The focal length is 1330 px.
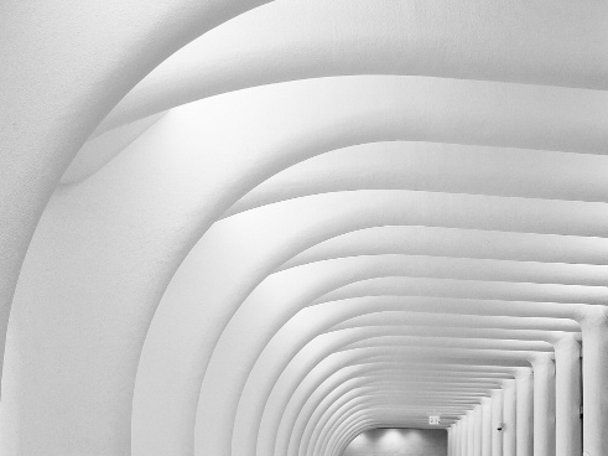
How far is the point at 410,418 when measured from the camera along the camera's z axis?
49.2 meters

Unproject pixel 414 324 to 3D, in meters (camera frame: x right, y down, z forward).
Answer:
(1.80, 1.57, 21.63)

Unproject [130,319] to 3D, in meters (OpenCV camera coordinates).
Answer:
(-1.26, 0.66, 9.72)

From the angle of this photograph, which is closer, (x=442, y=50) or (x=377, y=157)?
(x=442, y=50)

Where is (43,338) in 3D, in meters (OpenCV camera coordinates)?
(-1.88, 0.80, 9.73)

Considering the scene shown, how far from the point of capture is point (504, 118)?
10.2 meters

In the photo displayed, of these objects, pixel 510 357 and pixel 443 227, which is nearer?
pixel 443 227

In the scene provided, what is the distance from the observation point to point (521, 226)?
14015mm

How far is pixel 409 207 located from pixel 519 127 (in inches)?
147

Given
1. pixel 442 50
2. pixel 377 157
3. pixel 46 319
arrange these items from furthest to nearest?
pixel 377 157 → pixel 46 319 → pixel 442 50

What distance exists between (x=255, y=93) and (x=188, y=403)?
10.9ft

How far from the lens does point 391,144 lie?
476 inches

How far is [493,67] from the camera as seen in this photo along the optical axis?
8.41 m

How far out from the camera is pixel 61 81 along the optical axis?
6131 mm

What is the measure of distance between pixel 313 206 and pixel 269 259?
814mm

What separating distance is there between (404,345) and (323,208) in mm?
11412

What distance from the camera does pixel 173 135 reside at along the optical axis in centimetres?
1043

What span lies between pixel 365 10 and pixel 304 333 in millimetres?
12201

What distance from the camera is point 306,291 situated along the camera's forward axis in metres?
17.2

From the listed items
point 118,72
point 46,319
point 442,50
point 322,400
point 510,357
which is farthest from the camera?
point 322,400

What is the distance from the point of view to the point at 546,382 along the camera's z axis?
2544 cm

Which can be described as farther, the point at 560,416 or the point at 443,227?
the point at 560,416

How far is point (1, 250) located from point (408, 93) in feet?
16.3
